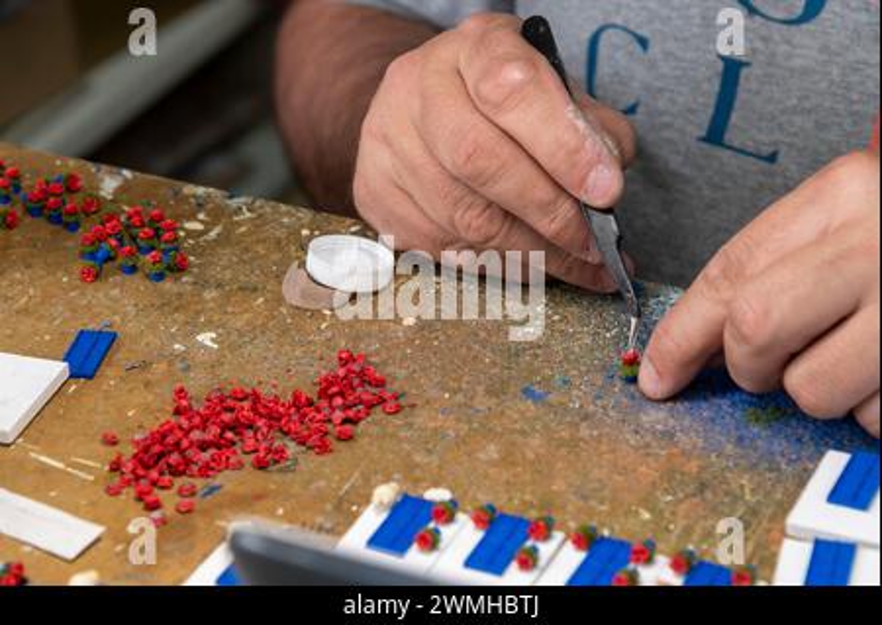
Q: I need to know which is nearer the camera, point (865, 379) or point (102, 234).
A: Point (865, 379) is closest.
Q: closer to camera: point (816, 128) or point (420, 477)?
A: Point (420, 477) is closest.
Q: From the camera, how far is the craft tool?
A: The craft tool sits about 669 millimetres away.
